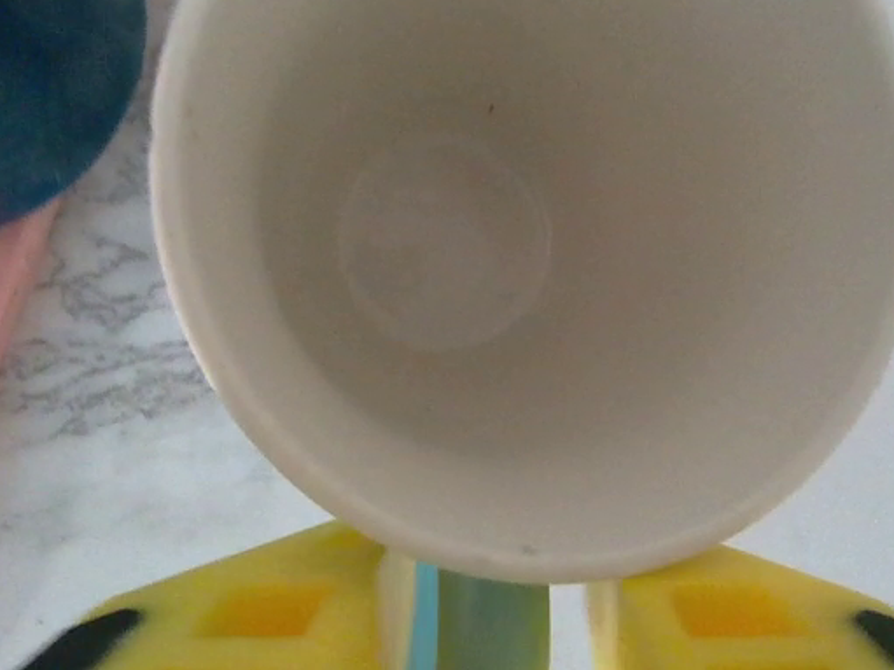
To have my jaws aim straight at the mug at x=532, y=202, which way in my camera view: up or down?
Up

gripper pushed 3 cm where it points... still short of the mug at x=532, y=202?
Yes

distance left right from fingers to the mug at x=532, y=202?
0.7 cm to the right

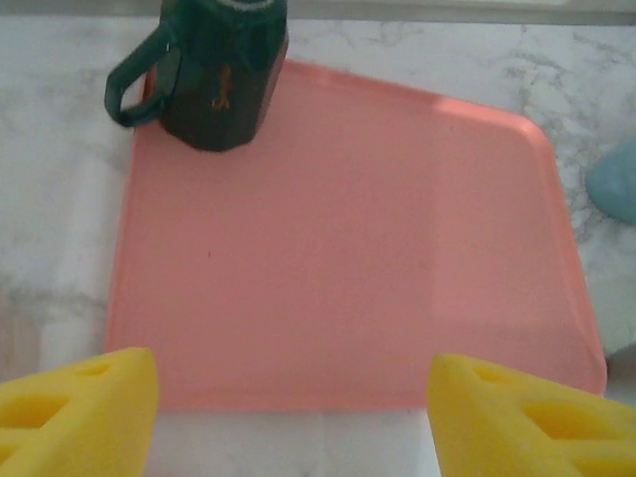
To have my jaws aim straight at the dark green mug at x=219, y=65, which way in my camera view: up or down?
Up

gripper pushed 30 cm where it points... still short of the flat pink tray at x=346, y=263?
No

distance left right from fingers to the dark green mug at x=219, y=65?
4.4 cm to the left

